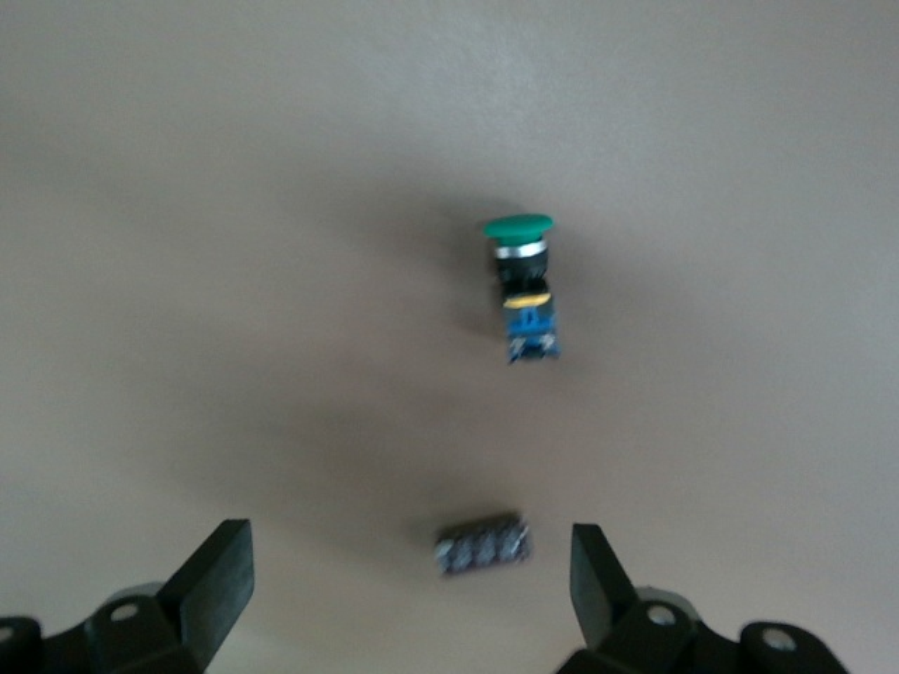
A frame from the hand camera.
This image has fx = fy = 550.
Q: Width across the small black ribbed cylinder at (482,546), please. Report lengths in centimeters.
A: Looks like 3.3 centimeters.
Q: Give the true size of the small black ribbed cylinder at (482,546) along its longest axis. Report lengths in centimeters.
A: Maybe 6.5 centimeters.
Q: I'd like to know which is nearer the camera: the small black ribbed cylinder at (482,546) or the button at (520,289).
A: Closer: the button
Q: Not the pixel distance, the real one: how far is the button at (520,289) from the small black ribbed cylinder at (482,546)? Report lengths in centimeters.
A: Roughly 18.3 centimeters in a straight line.
